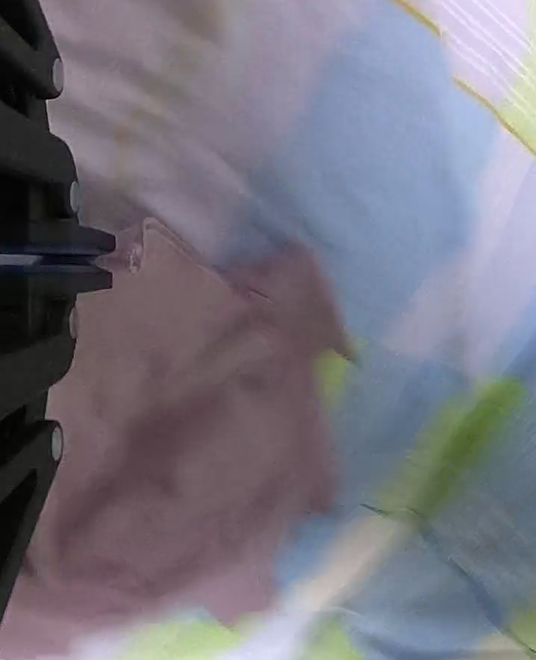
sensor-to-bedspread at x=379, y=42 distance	9 inches
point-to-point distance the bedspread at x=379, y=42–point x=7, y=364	9 inches
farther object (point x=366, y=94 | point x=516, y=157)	point x=516, y=157
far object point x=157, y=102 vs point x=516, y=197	point x=516, y=197
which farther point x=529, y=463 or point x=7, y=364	point x=529, y=463
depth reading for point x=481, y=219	13 inches
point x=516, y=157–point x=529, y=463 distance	9 inches
